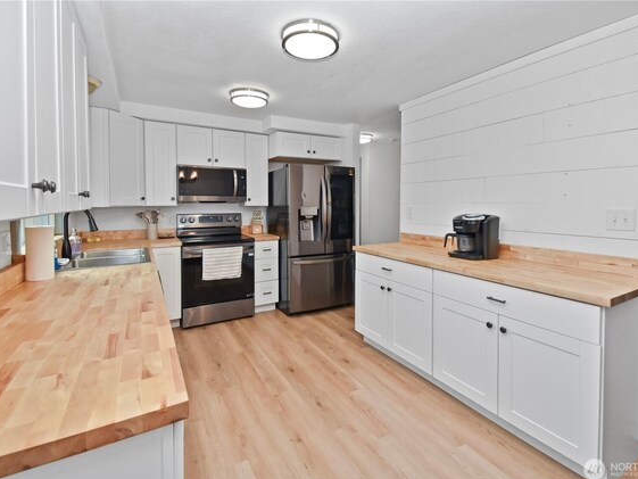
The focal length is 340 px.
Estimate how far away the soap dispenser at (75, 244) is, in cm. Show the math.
Edge pixels: (72, 229), (76, 257)
Physical size: about 20.9 cm
Size in pixels = sqrt((76 - 72)^2 + (257 - 229)^2) = 28 px
Distance = focal length * physical size / size in pixels = 340 * 20.9 / 28 = 253.8 cm
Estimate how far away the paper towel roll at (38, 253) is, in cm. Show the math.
Edge pixels: (40, 225), (39, 281)
Physical size: about 26.5 cm
Size in pixels = sqrt((40 - 39)^2 + (281 - 225)^2) = 56 px
Distance = focal length * physical size / size in pixels = 340 * 26.5 / 56 = 160.9 cm
